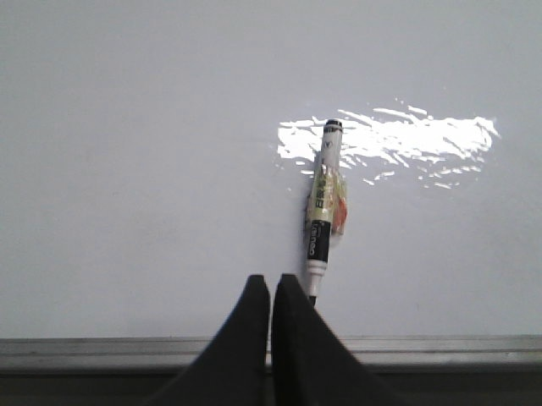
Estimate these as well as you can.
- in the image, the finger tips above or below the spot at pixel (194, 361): above
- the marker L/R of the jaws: right
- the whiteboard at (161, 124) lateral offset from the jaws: 0.09 metres left
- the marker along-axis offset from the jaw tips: 0.18 metres
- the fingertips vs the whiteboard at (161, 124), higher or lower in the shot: lower
